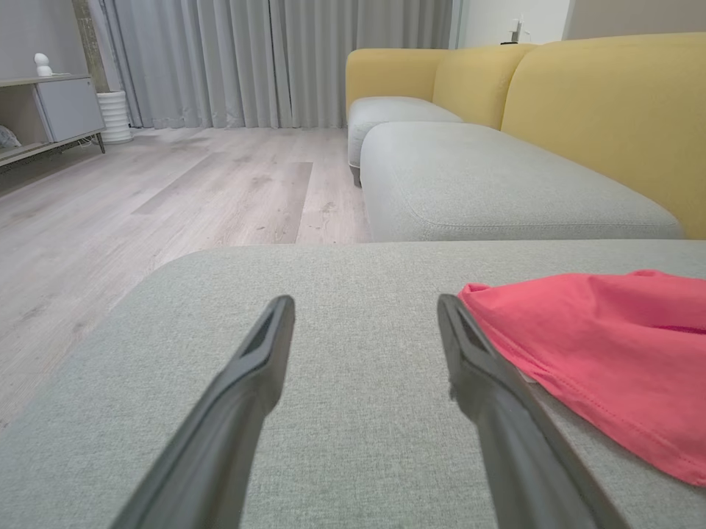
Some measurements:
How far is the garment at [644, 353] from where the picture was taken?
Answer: It's 21.5 cm away.
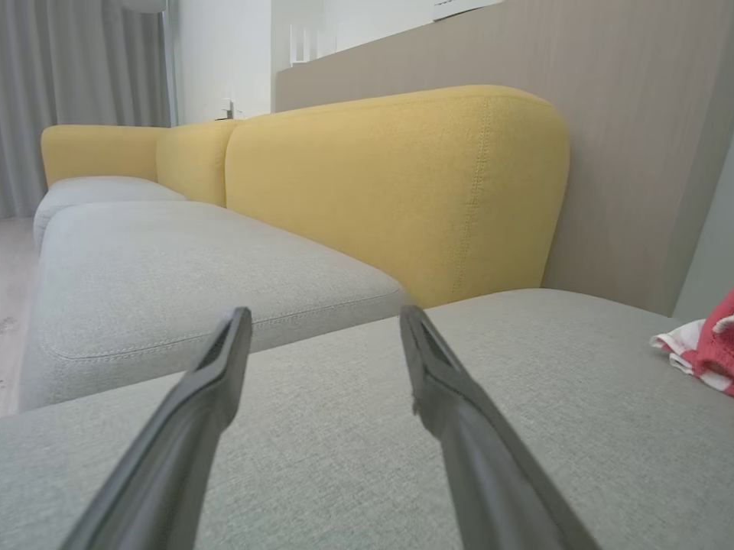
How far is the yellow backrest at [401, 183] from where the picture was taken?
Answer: It's 72.9 cm away.
